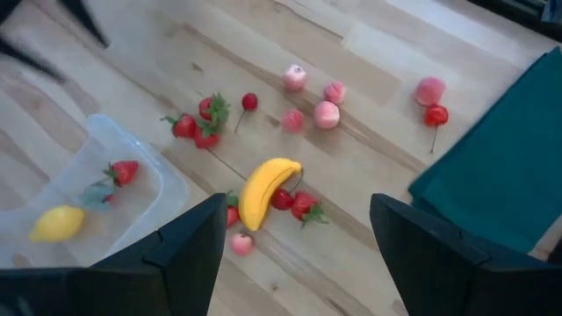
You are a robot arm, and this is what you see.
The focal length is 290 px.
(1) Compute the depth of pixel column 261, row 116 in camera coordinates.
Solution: 38.2 centimetres.
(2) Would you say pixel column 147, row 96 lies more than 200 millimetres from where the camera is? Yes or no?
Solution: Yes.
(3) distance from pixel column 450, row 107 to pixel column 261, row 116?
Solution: 23.5 centimetres.
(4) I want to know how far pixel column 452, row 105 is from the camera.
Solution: 34.4 centimetres.
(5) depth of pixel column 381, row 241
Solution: 9.9 centimetres.
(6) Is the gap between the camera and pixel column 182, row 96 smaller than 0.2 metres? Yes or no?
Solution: No.
